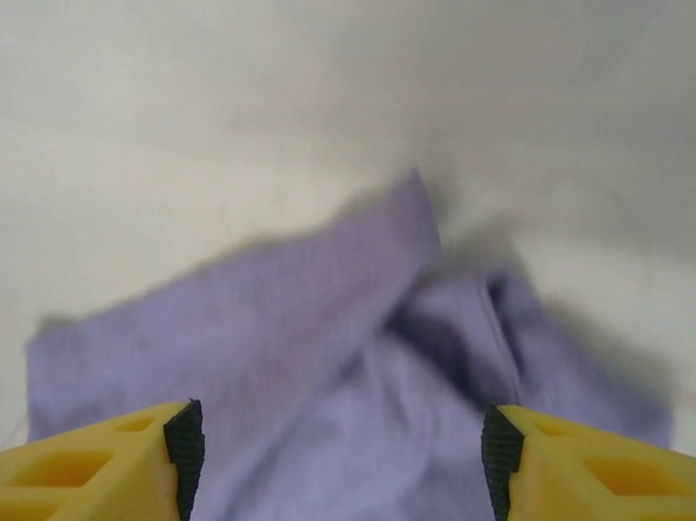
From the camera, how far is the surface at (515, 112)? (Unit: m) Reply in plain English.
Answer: About 0.133 metres from the camera.
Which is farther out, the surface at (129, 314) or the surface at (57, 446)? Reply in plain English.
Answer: The surface at (129, 314) is more distant.
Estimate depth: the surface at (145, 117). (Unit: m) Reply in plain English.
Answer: The camera is 0.171 metres from the surface at (145, 117).
